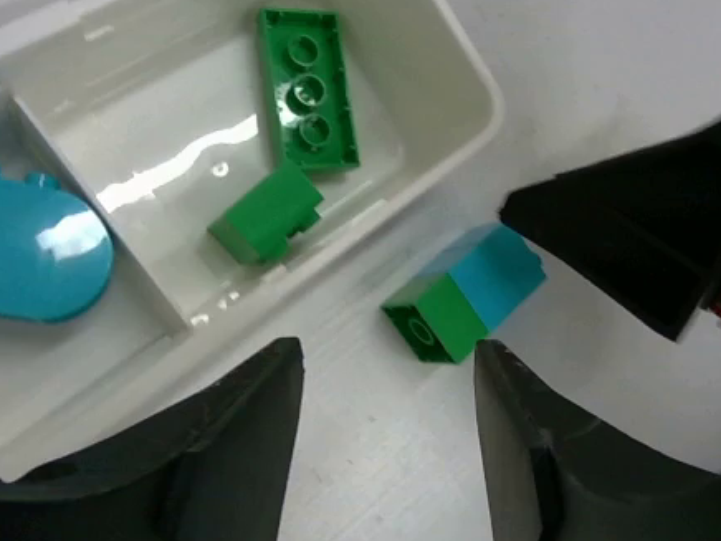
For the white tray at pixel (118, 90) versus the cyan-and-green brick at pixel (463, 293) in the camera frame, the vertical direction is up.
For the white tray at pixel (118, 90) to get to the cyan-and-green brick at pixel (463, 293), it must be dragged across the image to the right.
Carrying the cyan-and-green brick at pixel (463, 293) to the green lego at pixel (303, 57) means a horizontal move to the left in the frame.
